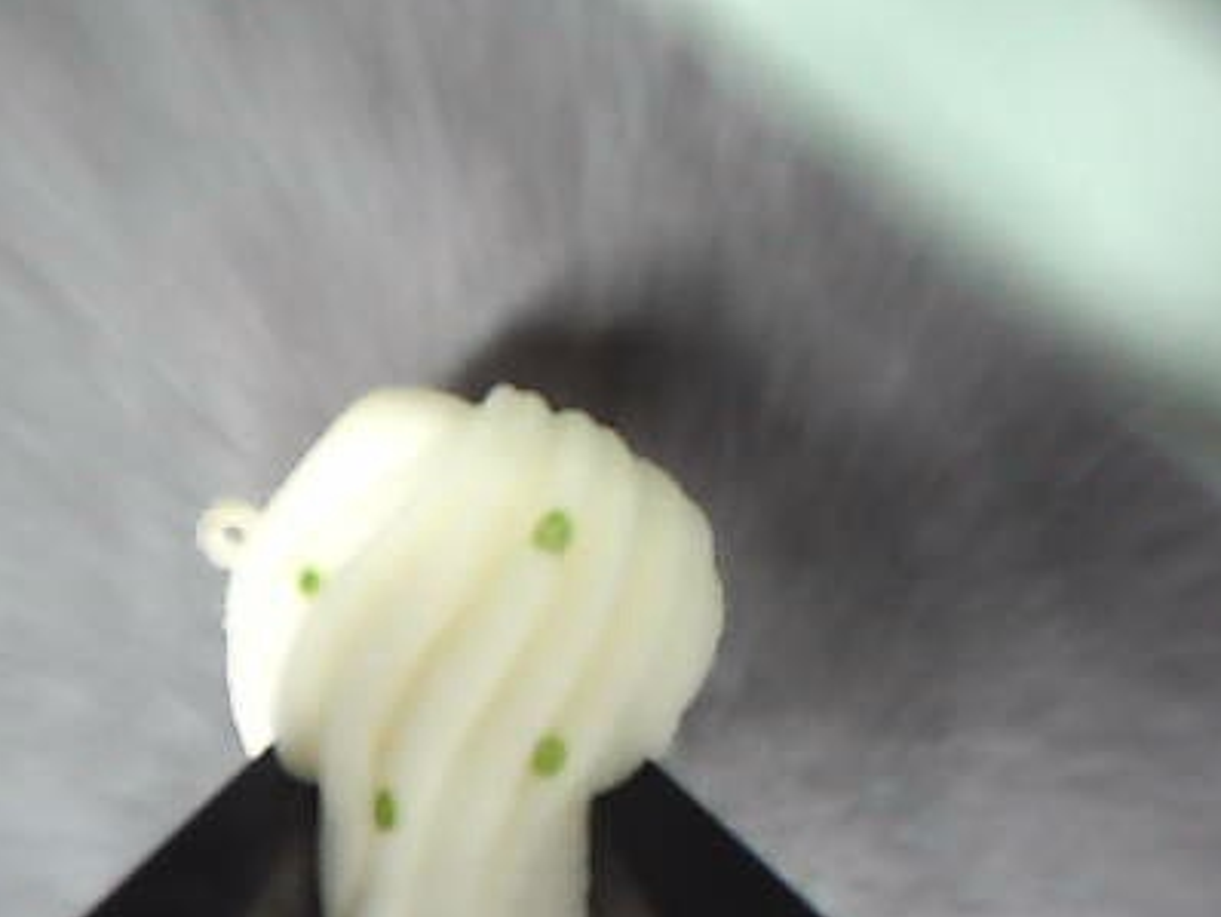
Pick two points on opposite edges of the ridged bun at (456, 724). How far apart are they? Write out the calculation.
Real size ≈ 3.5 cm
Edges: (278, 759), (706, 676)
Apparent size = √((706 − 278)² + (759 − 676)²) = 436 px
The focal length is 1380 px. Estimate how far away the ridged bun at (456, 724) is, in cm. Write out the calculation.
Depth = focal length × real size / apparent size = 1380 × 3.5 / 436 = 11.1 cm
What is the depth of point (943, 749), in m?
0.148
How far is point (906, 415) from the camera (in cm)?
14.1
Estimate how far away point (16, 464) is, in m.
0.154
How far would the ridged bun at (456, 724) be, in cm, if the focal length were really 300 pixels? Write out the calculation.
Depth = focal length × real size / apparent size = 300 × 3.5 / 436 = 2.4 cm
